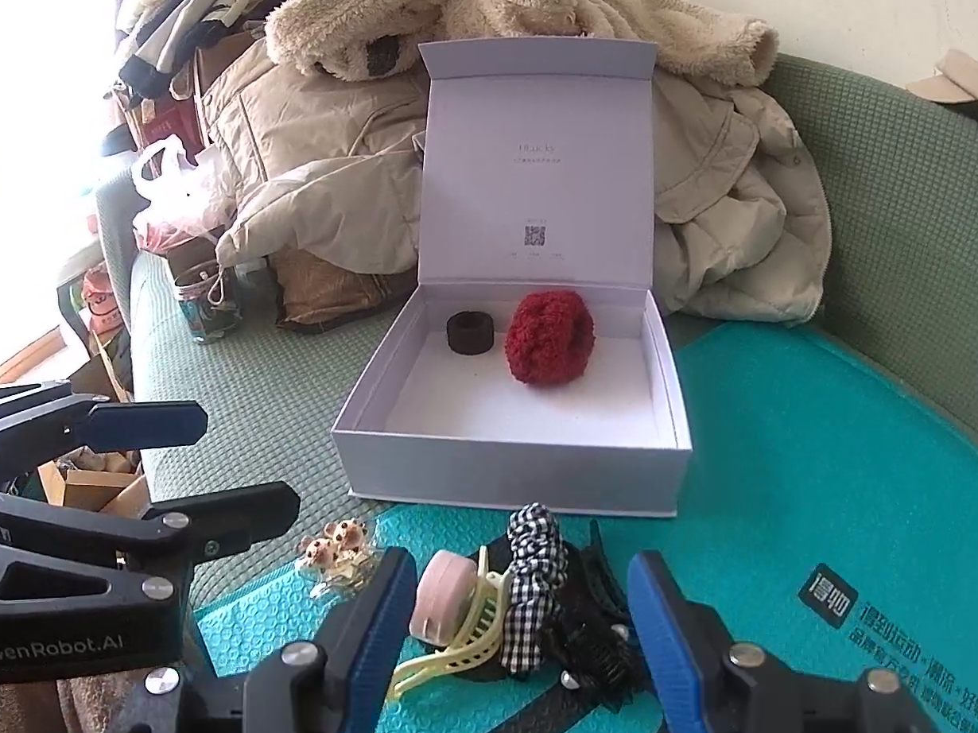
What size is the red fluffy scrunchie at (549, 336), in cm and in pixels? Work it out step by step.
Real size ~ 8.9 cm
Edge pixels: (549, 288), (549, 389)
Size in the image = 389 - 288 = 101 px
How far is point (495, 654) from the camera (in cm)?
25.0
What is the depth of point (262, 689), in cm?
6.4
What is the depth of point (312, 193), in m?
0.40
